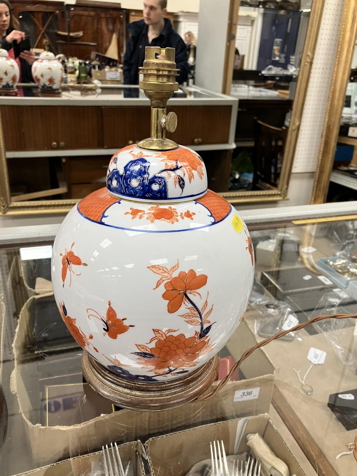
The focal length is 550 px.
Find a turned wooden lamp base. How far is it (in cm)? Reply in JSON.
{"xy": [148, 390], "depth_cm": 61.0}
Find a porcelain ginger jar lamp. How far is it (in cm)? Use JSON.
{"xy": [152, 267], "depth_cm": 50.6}
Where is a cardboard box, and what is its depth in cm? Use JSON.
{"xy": [125, 419], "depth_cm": 61.9}
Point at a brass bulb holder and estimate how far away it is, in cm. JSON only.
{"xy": [159, 95], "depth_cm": 53.8}
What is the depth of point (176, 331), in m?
0.526
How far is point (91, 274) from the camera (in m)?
0.520
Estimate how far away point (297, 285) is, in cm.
92.5
